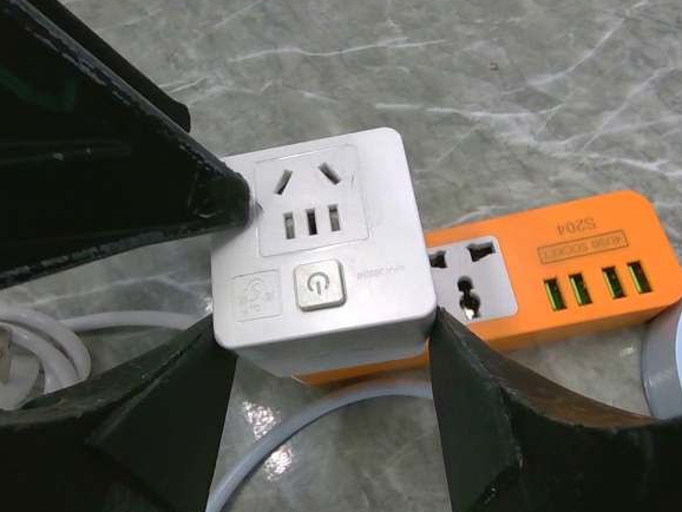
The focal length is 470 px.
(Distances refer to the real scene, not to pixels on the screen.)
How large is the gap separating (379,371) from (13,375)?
166mm

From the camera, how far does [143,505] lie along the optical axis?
0.084 m

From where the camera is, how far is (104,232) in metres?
0.107

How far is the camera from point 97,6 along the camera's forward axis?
34.0 cm

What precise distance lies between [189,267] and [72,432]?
187mm

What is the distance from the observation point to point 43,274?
0.322 ft

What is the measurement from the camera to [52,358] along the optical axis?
214mm

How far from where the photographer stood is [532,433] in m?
0.062

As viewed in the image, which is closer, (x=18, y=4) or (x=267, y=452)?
(x=18, y=4)

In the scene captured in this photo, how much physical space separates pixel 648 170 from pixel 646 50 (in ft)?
0.237

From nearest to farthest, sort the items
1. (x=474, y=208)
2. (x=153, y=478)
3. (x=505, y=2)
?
1. (x=153, y=478)
2. (x=474, y=208)
3. (x=505, y=2)

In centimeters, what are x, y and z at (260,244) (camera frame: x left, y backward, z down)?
(2.2, -12.6, -0.3)

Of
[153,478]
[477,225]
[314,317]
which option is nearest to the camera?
[153,478]

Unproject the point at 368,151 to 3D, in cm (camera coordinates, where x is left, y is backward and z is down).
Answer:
(-0.8, -13.1, -2.9)

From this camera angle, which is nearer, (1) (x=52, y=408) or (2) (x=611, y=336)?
(1) (x=52, y=408)

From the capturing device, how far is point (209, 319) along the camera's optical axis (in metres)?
0.133

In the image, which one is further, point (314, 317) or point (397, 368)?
point (397, 368)

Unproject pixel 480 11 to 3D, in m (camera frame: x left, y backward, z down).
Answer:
(-0.081, -0.269, -0.142)

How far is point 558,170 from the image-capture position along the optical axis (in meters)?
0.224

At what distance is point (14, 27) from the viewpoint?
81 millimetres

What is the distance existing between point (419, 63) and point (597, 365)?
0.183m

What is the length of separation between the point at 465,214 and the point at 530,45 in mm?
109

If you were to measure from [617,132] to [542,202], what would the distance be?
2.10 inches
